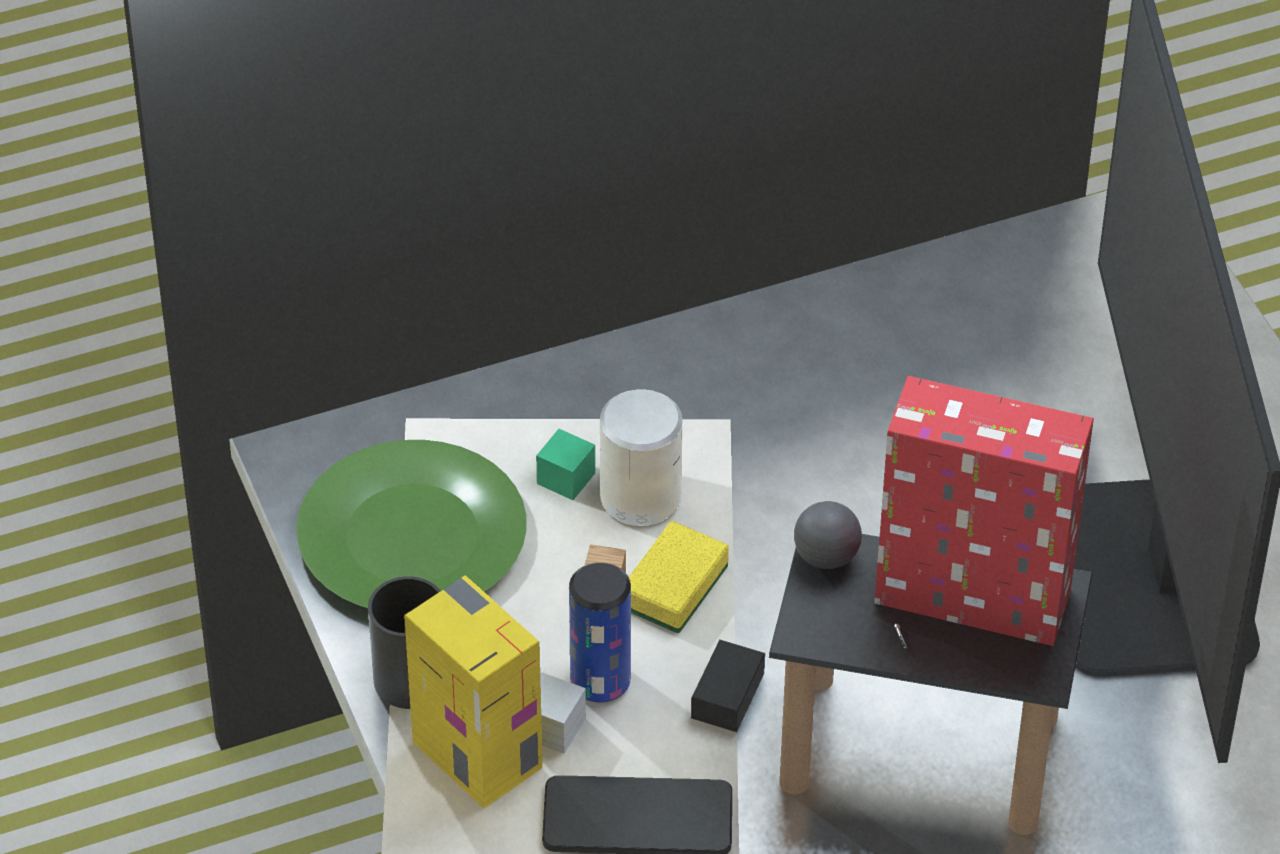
distance from the can at x=641, y=457 to the monitor at x=1187, y=414 (feet): 1.7
point x=657, y=453 z distance from camera (feet): 11.3
the box at x=728, y=685 camera range (feet): 11.0
estimated depth of the monitor at x=1187, y=414 (feet): 10.6
